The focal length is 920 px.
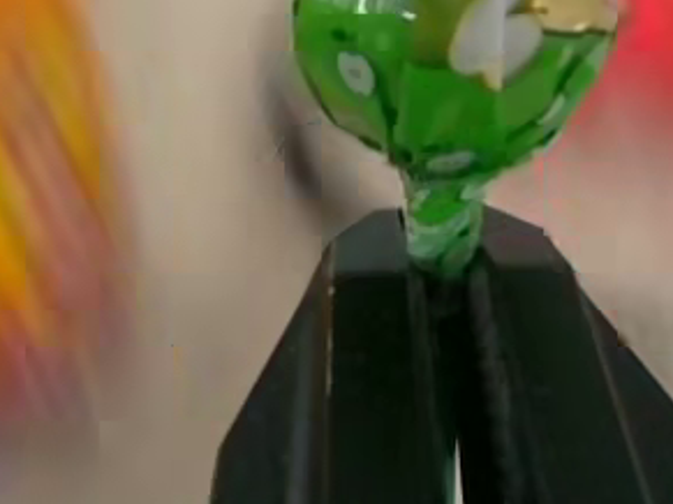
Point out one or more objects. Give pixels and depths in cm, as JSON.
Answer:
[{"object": "green lollipop", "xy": [459, 24], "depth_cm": 6.6}]

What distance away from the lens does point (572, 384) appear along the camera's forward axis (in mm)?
68

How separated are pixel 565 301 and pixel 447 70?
0.022 m

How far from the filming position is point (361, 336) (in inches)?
2.82

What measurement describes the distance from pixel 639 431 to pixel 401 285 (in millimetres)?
22

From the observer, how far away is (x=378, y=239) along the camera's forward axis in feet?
0.276

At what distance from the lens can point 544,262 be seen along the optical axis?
8.0 cm

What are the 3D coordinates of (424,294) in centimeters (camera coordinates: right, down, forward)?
(0.7, 0.3, 7.8)

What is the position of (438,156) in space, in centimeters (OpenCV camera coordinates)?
(0.8, -0.8, 7.1)

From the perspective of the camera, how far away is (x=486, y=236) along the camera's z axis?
0.274 ft

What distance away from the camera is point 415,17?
6.7 cm

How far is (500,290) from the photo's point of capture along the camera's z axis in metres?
0.077

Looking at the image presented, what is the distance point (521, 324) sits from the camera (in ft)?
0.240
